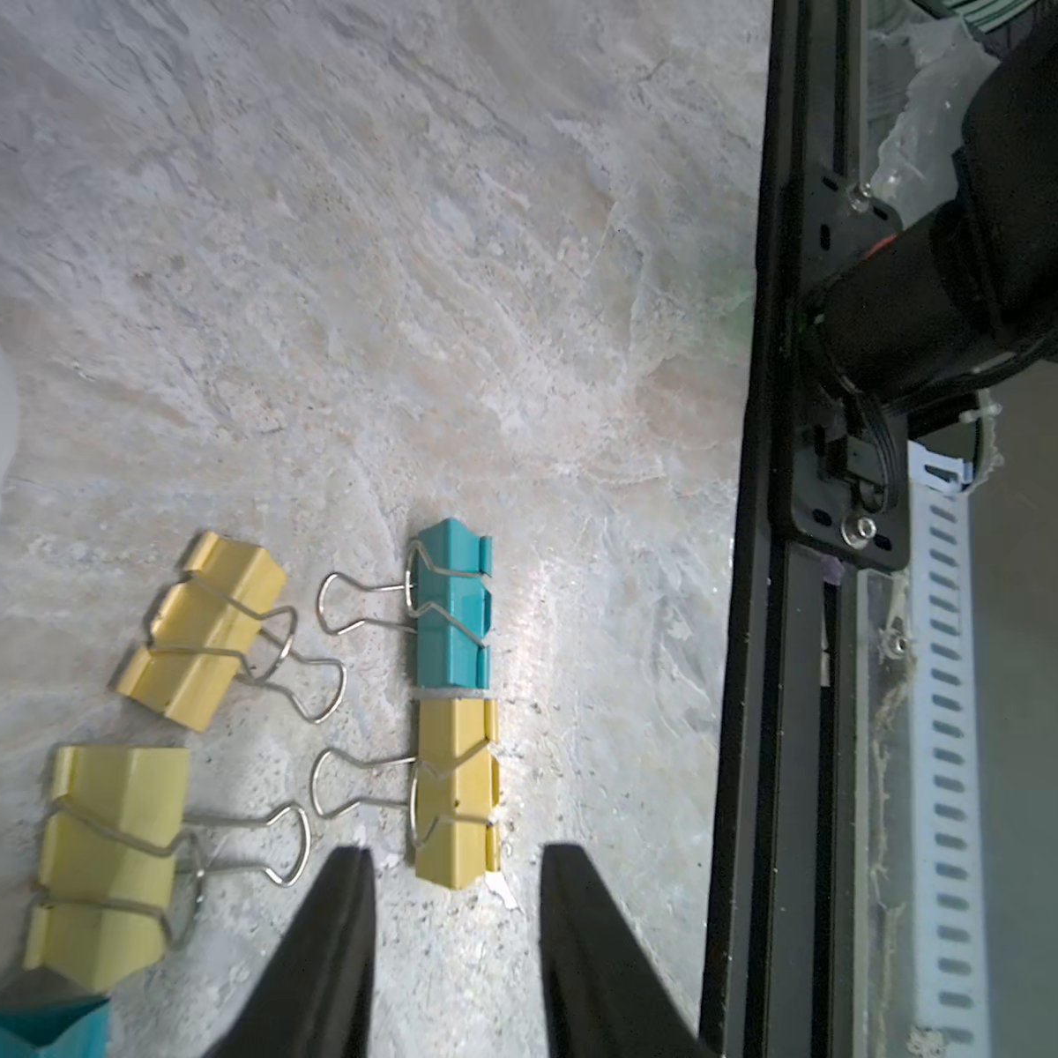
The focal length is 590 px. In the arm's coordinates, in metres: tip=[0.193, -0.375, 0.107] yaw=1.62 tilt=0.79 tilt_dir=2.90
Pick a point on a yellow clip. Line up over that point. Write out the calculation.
Yellow clip: at (455, 796)
Spot straight below the gripper: (369, 799)
Error right in the image ≈ 0.023 m
Error up in the image ≈ 0.002 m
Image right, in the arm's axes = (cos(yaw), sin(yaw)) = (cos(1.62), sin(1.62)) = (-0.049, 0.999)
Image up, in the arm's axes = (-sin(yaw), cos(yaw)) = (-0.999, -0.049)
Move = error right × image right + error up × image up = 0.023 × (-0.049, 0.999) + 0.002 × (-0.999, -0.049) = (-0.003, 0.023) m
Target = tip + move = (0.193, -0.375) + (-0.003, 0.023) = (0.190, -0.352) m
Distance to move = √((-0.003)² + 0.023²) = 0.023 m
Lined up before the move (within 0.02 m)? 0.023 ≥ 0.02, so no
